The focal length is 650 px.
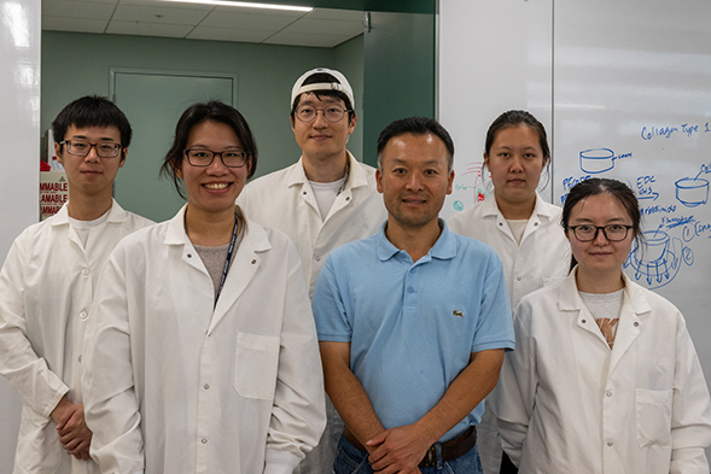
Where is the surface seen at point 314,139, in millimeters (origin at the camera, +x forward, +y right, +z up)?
(2299, -146, 348)

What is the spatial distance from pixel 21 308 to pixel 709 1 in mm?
3725

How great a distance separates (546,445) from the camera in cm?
185

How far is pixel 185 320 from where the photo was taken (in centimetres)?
163

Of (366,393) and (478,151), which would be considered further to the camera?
(478,151)

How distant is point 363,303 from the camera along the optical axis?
1.81 m

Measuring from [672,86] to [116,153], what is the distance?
2.93 meters

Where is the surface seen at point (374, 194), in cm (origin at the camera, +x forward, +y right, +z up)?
(241, 7, 16)

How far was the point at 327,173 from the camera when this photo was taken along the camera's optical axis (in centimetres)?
240

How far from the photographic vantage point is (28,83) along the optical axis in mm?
2661

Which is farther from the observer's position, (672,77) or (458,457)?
(672,77)

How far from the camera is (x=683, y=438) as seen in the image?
182cm

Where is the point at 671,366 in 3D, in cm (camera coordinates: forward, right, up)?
(184, 90, -37)

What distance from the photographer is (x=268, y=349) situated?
1.67 m

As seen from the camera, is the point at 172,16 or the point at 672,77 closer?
the point at 672,77

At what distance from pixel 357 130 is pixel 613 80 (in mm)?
3332

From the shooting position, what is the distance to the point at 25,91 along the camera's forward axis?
8.72ft

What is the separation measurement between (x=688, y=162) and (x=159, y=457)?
10.3 ft

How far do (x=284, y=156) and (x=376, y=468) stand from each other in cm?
567

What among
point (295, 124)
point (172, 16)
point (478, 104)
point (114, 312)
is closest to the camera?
point (114, 312)

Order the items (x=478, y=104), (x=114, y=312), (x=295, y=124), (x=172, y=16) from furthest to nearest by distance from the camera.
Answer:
(x=172, y=16) → (x=478, y=104) → (x=295, y=124) → (x=114, y=312)

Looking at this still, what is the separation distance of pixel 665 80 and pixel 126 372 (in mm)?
3169

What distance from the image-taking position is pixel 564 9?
3.36m
